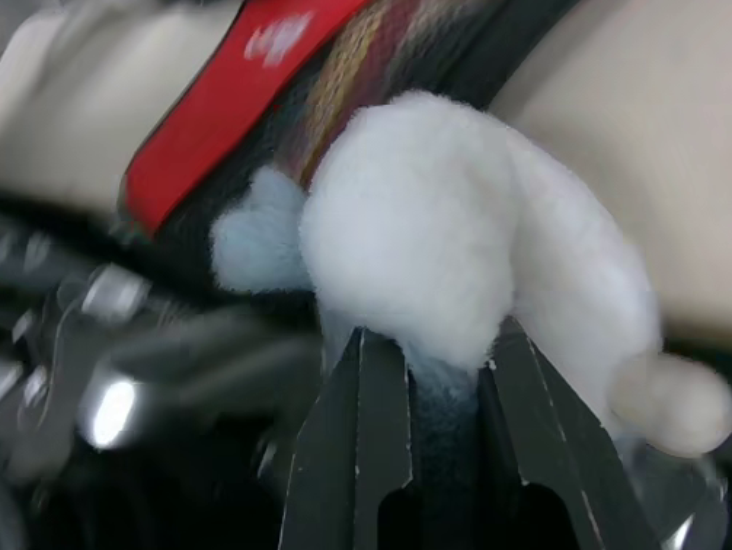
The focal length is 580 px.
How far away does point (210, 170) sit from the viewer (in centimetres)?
19.1

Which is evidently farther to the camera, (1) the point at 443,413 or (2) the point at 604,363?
(2) the point at 604,363

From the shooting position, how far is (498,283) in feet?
0.253

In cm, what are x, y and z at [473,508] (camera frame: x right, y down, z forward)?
(1.4, 3.0, 7.3)

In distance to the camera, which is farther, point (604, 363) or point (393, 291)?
point (604, 363)

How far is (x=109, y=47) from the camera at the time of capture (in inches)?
11.92

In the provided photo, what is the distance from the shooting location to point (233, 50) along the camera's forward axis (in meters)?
0.204

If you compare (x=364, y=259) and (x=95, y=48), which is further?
(x=95, y=48)

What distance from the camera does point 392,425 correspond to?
6.5cm

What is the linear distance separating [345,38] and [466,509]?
0.144 m

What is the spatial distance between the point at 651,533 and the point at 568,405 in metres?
0.016

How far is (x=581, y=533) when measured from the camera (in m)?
0.056

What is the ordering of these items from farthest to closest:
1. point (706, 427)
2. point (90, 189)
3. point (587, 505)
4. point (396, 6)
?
point (90, 189), point (396, 6), point (706, 427), point (587, 505)

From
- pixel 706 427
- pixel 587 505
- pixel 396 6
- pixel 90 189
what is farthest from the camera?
pixel 90 189

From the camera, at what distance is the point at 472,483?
7.3 centimetres

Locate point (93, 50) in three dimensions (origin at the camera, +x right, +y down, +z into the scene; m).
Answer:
(-0.151, -0.125, 0.312)

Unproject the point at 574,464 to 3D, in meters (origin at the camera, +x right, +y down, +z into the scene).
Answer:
(0.023, 0.021, 0.062)

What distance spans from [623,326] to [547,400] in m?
0.040

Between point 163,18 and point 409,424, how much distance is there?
283mm

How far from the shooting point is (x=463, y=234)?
0.076 m

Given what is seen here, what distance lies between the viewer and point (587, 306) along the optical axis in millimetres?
98

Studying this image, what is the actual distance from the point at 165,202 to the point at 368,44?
86 mm
